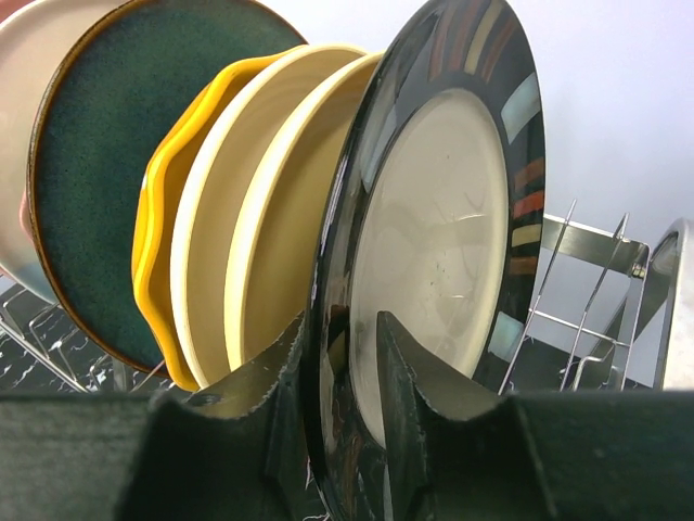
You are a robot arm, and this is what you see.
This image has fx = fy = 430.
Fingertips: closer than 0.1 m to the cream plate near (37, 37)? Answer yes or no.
no
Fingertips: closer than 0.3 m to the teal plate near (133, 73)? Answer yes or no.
yes
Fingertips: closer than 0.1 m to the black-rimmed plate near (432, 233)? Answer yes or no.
yes
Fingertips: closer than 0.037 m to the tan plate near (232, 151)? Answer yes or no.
no
